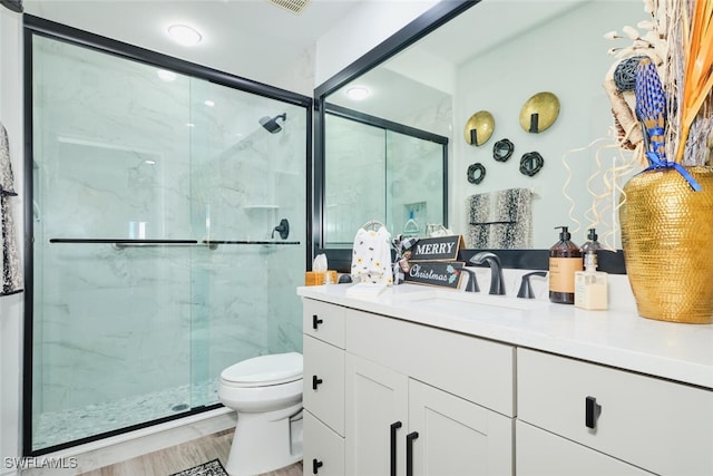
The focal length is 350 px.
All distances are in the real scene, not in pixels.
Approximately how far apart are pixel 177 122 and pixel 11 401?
1.86 meters

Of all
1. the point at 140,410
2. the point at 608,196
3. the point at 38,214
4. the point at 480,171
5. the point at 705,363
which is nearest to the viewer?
the point at 705,363

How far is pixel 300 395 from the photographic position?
5.40 feet

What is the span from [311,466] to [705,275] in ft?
4.42

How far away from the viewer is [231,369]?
1.69 metres

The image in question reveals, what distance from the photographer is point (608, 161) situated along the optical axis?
1.03 meters

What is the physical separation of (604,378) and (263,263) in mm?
2383

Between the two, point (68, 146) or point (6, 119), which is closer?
point (6, 119)

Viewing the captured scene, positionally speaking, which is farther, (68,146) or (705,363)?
(68,146)

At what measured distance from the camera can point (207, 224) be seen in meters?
2.37

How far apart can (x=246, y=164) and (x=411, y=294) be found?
1788mm

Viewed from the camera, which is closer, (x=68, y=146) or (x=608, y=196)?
(x=608, y=196)

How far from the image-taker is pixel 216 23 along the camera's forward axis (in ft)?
6.84

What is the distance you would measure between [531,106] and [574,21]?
0.87 ft

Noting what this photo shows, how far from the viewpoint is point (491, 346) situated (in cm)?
75

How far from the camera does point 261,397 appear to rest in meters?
1.55

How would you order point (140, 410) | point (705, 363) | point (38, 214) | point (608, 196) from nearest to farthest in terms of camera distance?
point (705, 363) < point (608, 196) < point (38, 214) < point (140, 410)

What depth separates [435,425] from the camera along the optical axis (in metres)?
0.87

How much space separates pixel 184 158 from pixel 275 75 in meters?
0.94

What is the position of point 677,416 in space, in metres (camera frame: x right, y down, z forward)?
(0.47, 0.26, 0.51)

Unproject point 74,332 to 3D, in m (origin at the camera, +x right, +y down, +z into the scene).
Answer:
(-1.75, 0.59, 2.17)

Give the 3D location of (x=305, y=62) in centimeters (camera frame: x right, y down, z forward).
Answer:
(-35, -122, 243)

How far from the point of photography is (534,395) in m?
0.67
